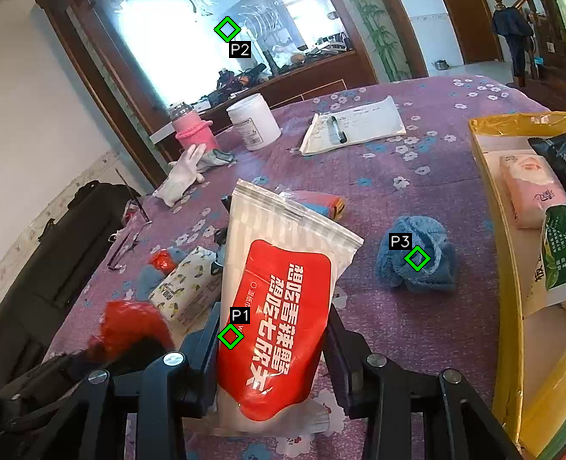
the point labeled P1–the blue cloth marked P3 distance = 11.2 centimetres
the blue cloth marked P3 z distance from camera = 13.8 centimetres
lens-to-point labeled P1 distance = 9.1 centimetres
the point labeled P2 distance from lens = 115.5 centimetres
